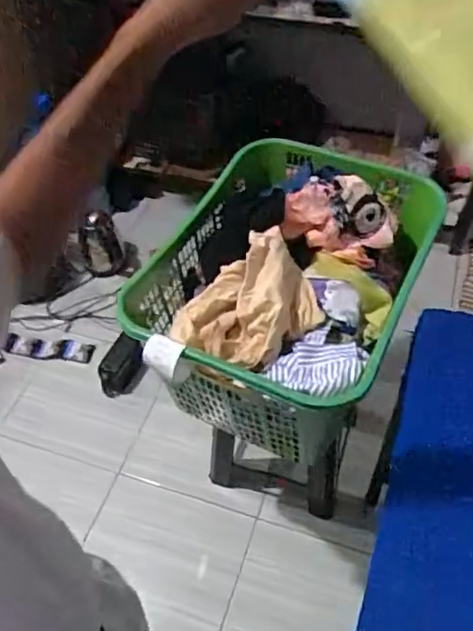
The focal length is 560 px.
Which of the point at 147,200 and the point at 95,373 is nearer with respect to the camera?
the point at 95,373

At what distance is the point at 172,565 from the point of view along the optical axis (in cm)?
140.8

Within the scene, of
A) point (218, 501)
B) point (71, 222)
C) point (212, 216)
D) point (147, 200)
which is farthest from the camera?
point (147, 200)

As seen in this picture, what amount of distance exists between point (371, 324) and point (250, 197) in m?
0.357

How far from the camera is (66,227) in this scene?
1.951 m

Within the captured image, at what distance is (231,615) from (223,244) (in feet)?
2.851

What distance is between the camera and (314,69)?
1.113 metres

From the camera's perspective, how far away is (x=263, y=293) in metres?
0.918

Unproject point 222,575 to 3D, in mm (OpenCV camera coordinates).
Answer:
(-36, 642, 1380)

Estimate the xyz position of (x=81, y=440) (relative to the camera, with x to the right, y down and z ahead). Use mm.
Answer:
(-454, 364, 1647)

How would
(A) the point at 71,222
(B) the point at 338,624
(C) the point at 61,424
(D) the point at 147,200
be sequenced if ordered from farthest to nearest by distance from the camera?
1. (D) the point at 147,200
2. (A) the point at 71,222
3. (C) the point at 61,424
4. (B) the point at 338,624

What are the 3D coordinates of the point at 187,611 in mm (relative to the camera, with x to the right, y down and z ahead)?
(-117, 708, 1338)

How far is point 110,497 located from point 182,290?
76.4 cm

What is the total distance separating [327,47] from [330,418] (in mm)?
871

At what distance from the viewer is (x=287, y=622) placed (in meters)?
1.295

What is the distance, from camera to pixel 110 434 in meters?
1.634

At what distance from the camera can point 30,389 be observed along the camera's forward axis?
1756 millimetres

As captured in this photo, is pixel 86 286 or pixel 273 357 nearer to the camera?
pixel 273 357

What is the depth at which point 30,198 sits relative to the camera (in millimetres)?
1914

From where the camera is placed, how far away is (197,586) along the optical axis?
53.91 inches

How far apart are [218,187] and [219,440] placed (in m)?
0.719

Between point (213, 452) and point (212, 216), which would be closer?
point (212, 216)

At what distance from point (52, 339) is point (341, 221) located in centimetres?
120.5
